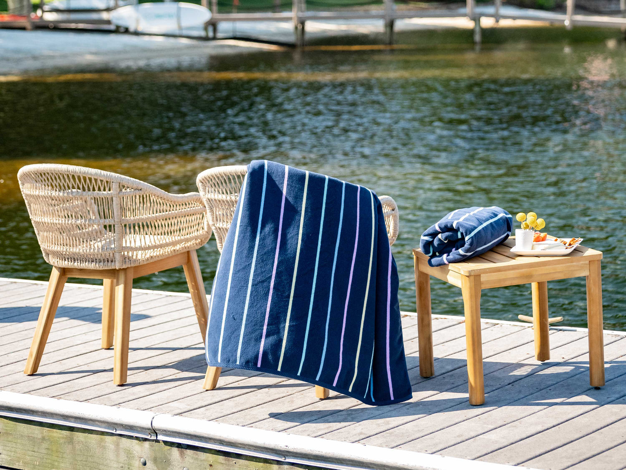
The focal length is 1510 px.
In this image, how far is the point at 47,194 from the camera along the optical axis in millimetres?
5455

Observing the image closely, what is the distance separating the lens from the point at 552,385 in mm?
5235

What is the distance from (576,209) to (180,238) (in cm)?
661

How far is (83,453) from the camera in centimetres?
500

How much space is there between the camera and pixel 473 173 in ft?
47.3

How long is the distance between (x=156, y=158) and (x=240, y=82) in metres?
11.3

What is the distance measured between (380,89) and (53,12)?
17.5m

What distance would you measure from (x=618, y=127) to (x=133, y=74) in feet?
49.8

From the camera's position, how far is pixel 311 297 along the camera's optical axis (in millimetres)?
4903

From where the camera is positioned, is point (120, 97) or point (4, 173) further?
point (120, 97)

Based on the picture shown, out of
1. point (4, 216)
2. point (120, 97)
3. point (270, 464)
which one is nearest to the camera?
point (270, 464)

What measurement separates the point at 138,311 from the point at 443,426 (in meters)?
2.70

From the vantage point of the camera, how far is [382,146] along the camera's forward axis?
1710 centimetres

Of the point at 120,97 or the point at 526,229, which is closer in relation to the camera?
the point at 526,229

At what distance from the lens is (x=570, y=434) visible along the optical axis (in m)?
4.54

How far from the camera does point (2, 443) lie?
17.0 ft

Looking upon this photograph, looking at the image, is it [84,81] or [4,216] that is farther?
[84,81]

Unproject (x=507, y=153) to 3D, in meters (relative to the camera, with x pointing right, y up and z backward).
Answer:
(2.05, 0.86, -15.97)

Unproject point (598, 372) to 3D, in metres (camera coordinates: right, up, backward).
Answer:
(0.96, -0.46, -5.10)

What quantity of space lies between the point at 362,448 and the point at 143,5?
37927 mm

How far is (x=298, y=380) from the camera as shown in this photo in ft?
18.0

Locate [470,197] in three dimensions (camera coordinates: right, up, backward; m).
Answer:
(1.32, 0.32, -12.69)

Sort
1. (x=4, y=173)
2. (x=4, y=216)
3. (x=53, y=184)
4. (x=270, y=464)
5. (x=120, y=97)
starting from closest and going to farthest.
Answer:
(x=270, y=464)
(x=53, y=184)
(x=4, y=216)
(x=4, y=173)
(x=120, y=97)
